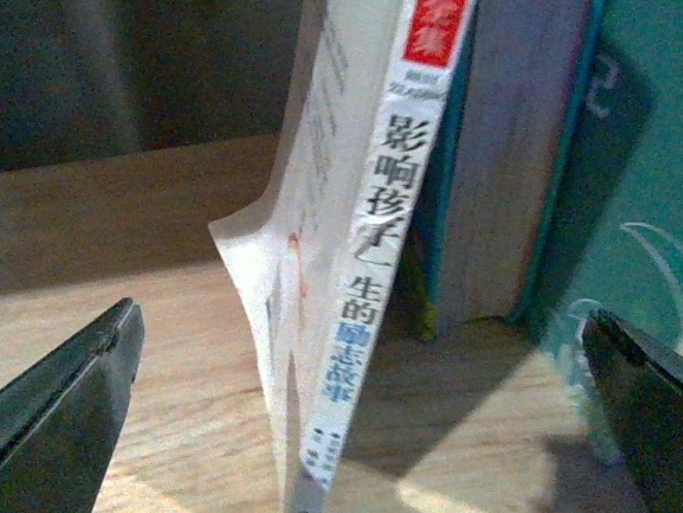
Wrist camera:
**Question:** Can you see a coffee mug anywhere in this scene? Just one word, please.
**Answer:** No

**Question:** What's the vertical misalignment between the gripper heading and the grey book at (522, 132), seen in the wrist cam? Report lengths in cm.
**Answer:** Just 0.3 centimetres up.

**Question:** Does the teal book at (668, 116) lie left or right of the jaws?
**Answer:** Right, judging by the image.

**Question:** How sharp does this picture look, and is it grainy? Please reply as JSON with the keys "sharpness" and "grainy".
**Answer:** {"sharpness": "soft", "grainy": true}

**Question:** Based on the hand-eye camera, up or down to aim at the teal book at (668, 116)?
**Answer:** Shift up.

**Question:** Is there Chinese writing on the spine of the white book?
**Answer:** Yes, there is.

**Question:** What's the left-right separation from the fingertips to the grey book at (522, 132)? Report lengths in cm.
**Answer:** From here, 5.7 centimetres right.

